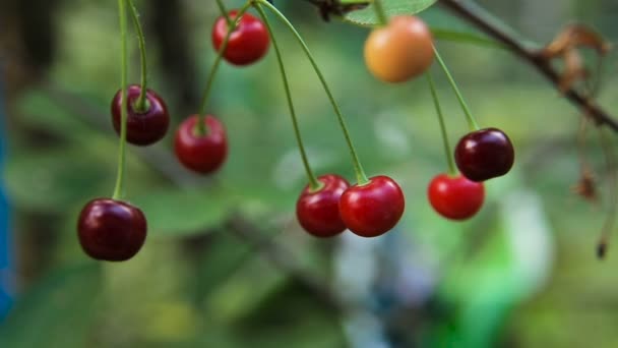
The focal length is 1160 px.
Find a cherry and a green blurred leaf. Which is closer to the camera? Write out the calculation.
Cherry: at (399, 49), depth ≈ 24.9 cm
Green blurred leaf: at (184, 211), depth ≈ 52.1 cm
Comparison: 24.9 < 52.1
Answer: cherry
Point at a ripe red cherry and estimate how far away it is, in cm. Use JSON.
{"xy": [111, 229], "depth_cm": 30.7}
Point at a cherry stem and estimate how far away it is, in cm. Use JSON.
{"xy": [290, 104], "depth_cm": 32.5}
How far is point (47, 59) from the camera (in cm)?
72.2
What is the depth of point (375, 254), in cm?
76.1
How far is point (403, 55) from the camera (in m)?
0.249
